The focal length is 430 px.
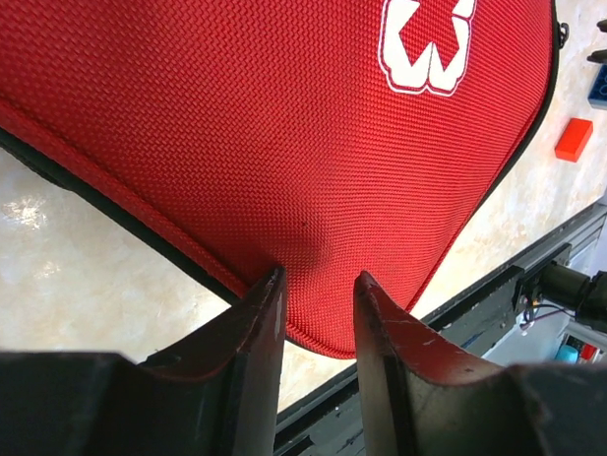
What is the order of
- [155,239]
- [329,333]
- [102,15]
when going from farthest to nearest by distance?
[329,333]
[155,239]
[102,15]

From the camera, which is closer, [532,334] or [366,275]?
[366,275]

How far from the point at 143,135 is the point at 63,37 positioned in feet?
0.08

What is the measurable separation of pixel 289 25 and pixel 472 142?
10.8 centimetres

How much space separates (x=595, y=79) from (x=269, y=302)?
639mm

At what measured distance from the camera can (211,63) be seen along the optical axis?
106 millimetres

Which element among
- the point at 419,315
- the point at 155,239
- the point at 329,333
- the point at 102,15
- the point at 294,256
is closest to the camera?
the point at 102,15

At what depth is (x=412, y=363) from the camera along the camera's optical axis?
0.232 feet

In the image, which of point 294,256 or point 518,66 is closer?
point 294,256

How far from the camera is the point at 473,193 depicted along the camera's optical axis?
8.26 inches

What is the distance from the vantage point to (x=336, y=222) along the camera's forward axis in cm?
15.2

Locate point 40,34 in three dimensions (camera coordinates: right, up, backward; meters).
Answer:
(-0.052, 0.038, -0.085)

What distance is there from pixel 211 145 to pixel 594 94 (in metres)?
0.63

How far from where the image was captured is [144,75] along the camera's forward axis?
0.323ft

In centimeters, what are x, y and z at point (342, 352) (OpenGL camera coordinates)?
(1.8, -5.6, -19.2)

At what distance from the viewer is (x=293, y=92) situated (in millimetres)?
120

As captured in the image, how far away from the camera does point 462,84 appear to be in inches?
6.31

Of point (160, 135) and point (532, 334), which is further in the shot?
point (532, 334)

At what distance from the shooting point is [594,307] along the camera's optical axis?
0.60 metres

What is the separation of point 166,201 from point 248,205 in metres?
0.03

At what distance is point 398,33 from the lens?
0.13 metres

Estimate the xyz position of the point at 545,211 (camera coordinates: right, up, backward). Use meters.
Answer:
(0.355, 0.024, -0.609)

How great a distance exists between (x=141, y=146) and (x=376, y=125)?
7.5cm
